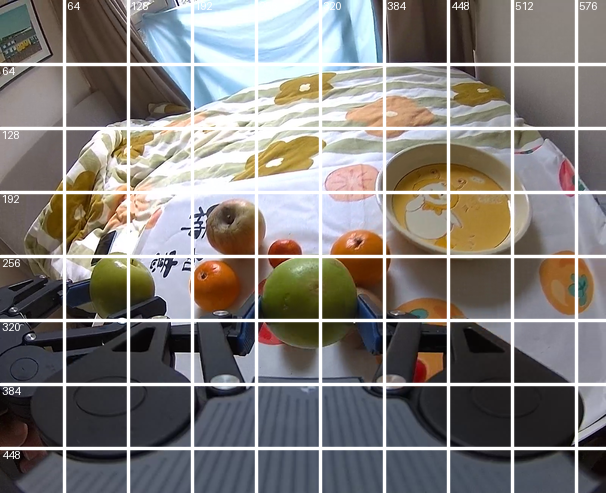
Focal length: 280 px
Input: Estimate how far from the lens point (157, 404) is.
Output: 4.5 centimetres
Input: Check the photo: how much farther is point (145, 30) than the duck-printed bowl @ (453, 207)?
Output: 82.9 centimetres
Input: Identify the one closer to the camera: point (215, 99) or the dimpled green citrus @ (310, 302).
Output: The dimpled green citrus @ (310, 302)
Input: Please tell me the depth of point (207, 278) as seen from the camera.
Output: 28.9 centimetres
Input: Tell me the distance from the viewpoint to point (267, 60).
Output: 138.4 centimetres
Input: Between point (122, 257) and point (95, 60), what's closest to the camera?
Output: Point (122, 257)
